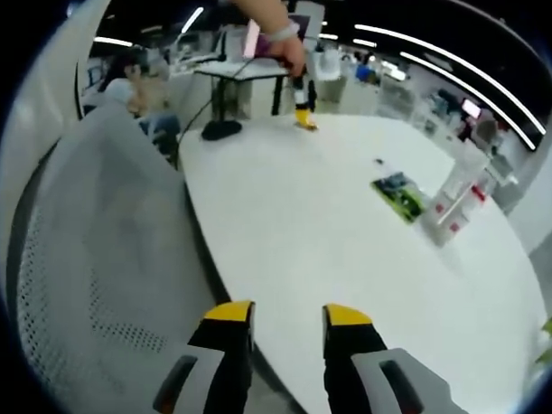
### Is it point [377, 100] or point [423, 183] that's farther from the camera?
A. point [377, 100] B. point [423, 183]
A

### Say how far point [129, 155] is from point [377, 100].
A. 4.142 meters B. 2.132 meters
B

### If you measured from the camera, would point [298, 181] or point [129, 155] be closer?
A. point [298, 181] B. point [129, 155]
B

